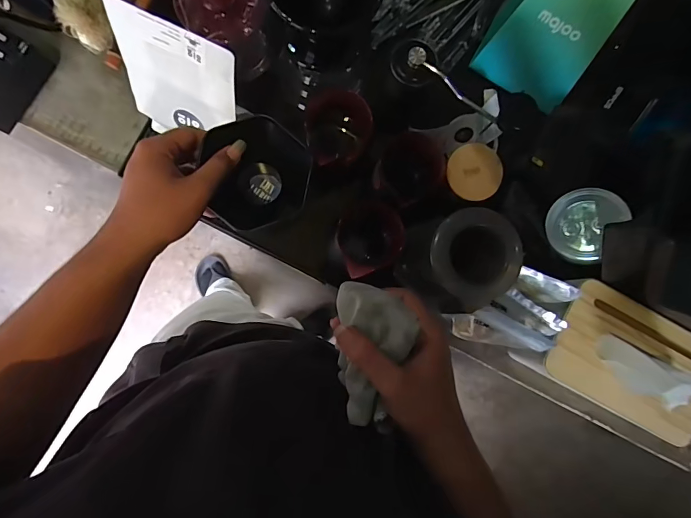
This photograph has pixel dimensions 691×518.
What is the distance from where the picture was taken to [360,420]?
0.328 metres

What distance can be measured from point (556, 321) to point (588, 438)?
4.294 ft

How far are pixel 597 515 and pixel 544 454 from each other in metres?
0.255

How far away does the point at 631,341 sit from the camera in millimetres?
470

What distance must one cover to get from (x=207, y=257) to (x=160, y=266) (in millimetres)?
154

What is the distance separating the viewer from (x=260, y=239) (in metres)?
0.519

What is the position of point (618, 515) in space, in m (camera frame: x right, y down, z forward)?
(0.975, 0.918, 1.414)

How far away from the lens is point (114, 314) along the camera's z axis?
0.346 metres

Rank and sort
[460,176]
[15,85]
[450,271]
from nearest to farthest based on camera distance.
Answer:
[450,271]
[460,176]
[15,85]

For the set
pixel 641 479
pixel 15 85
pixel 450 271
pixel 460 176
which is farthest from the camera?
pixel 641 479

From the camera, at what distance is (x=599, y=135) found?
513 millimetres

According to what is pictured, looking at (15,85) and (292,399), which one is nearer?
(292,399)

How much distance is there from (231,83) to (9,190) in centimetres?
130.5

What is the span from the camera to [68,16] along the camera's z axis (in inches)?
16.13

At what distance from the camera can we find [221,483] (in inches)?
16.23

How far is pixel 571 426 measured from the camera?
144.0 cm

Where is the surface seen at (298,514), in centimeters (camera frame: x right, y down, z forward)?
(-4.9, 26.8, 42.3)

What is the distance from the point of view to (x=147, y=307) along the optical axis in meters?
1.327

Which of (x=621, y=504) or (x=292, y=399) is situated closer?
(x=292, y=399)

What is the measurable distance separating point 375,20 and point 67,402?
556 millimetres

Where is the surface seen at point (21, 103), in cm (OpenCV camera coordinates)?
(-41.2, -19.8, 51.8)

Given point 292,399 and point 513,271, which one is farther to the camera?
point 292,399

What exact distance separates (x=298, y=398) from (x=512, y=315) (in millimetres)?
260
